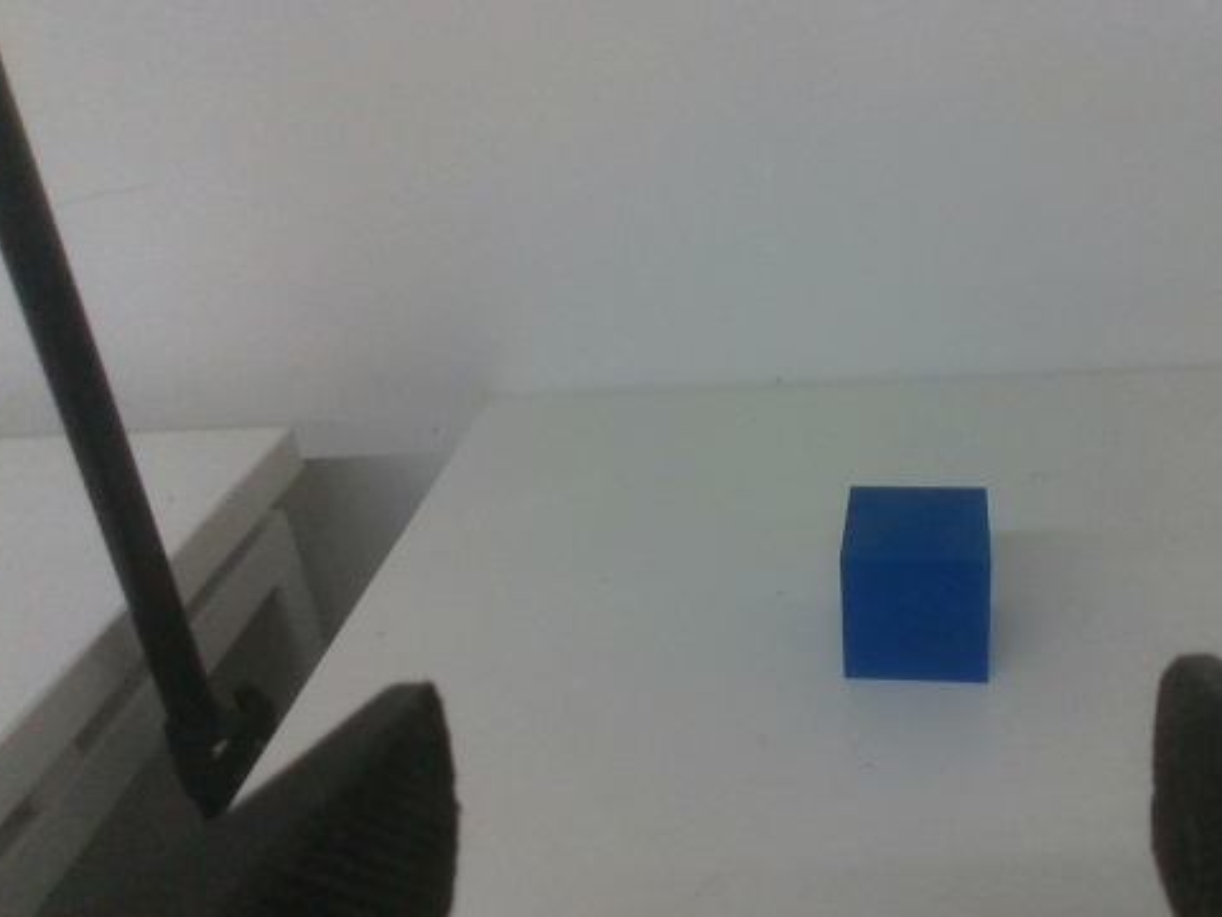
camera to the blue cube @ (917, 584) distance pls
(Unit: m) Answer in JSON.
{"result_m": 0.390}
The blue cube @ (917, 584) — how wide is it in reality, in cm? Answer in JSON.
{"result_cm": 5.0}
